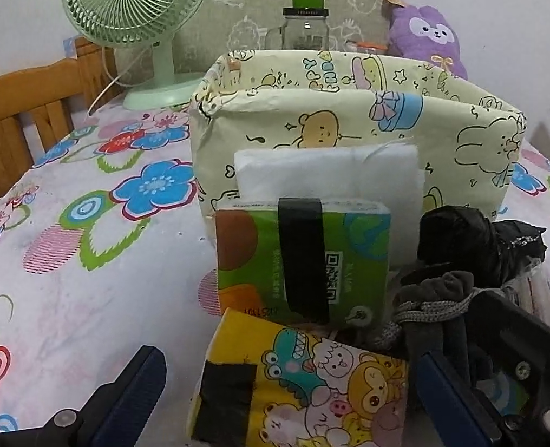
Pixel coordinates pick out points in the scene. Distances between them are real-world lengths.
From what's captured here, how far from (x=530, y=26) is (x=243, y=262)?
859 millimetres

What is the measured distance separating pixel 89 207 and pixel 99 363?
0.160 meters

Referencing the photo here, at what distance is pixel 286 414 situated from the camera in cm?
9.4

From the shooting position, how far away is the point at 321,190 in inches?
5.85

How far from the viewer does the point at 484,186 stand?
181mm

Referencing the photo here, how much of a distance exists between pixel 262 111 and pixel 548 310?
0.682 ft

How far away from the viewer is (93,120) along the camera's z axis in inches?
18.35

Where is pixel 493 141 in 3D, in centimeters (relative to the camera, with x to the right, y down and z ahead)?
(12.6, -5.1, 16.0)

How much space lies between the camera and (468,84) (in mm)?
208

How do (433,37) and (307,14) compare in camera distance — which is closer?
(307,14)

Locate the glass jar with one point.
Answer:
(306, 28)

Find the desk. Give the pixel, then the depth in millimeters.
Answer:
[81,291], 183 millimeters

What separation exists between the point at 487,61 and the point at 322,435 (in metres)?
0.802

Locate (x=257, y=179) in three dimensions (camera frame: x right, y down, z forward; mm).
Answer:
(-8, -20, 149)

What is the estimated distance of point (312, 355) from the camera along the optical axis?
10.9 cm

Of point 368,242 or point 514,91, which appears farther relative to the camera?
point 514,91

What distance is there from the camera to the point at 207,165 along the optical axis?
16.4 cm

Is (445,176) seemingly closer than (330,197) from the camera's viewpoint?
No

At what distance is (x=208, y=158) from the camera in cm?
16.1
